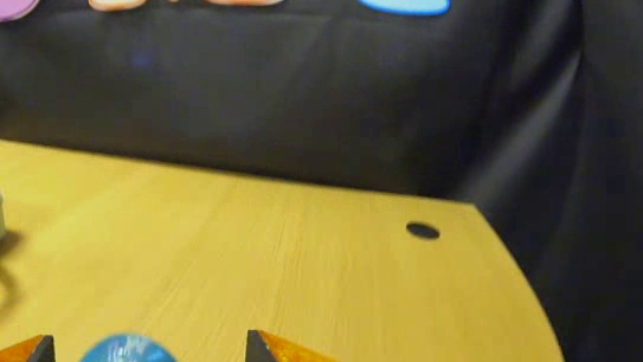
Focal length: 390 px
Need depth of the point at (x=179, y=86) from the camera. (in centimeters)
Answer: Close to 66.4 centimeters.
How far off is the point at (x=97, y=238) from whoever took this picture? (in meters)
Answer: The camera is 0.420 meters from the point at (x=97, y=238).
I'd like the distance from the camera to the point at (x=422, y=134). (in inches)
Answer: Maybe 28.1 inches.
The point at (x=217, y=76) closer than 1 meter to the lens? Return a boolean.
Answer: true
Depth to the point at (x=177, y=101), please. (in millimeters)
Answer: Roughly 675 millimeters from the viewpoint.
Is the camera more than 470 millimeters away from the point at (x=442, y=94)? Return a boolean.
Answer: true
